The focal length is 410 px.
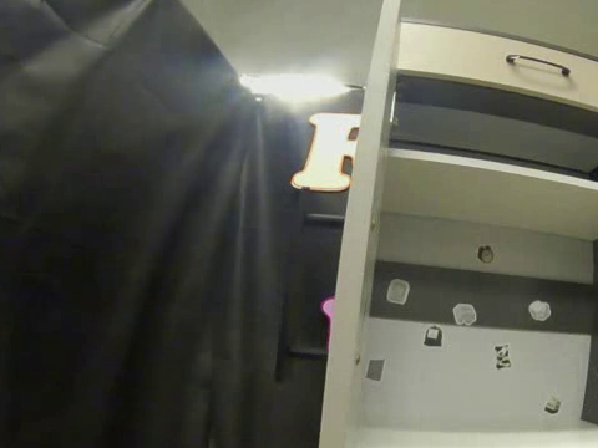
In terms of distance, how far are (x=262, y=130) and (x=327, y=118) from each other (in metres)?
0.216

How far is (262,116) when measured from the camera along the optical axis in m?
1.313

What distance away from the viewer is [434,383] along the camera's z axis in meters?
0.639

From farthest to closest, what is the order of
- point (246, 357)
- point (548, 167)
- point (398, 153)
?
point (246, 357) → point (548, 167) → point (398, 153)

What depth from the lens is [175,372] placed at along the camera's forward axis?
993 mm

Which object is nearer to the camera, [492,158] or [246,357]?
[492,158]

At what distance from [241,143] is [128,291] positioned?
665 millimetres

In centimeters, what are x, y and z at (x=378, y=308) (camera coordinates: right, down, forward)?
(14.3, 17.4, 70.0)

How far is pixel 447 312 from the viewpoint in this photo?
0.675 meters

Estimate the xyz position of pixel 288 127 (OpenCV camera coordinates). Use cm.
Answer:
(-4.4, -36.4, 129.0)

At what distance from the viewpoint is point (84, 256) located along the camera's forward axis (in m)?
0.692

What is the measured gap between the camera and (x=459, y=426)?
57.5 cm

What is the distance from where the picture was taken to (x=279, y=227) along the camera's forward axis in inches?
46.31

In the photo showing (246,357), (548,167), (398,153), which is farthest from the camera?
(246,357)

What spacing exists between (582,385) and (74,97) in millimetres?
1153

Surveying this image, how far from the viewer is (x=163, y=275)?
983mm

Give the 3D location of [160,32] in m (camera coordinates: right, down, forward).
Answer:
(-0.347, -0.521, 0.802)

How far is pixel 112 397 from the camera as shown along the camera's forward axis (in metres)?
0.741

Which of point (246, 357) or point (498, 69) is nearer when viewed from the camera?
point (498, 69)

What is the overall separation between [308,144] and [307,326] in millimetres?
635

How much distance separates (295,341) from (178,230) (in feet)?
1.541

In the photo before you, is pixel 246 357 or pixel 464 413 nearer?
pixel 464 413

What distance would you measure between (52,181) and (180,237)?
0.488 meters
